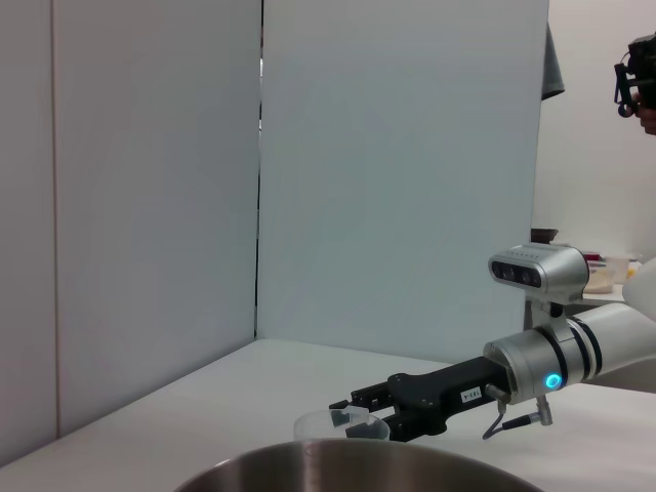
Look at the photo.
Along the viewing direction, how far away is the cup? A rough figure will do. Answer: approx. 48 cm
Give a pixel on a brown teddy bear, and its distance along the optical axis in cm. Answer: no brown teddy bear in this image
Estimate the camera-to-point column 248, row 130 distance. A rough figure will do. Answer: approx. 91 cm
